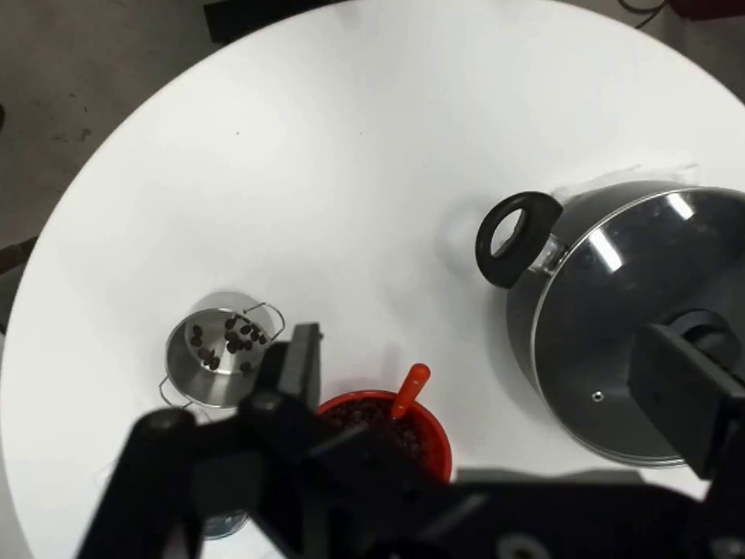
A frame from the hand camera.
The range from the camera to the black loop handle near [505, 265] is 45 cm.
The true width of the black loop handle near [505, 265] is 5 cm.
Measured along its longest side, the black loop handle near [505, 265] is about 8 cm.
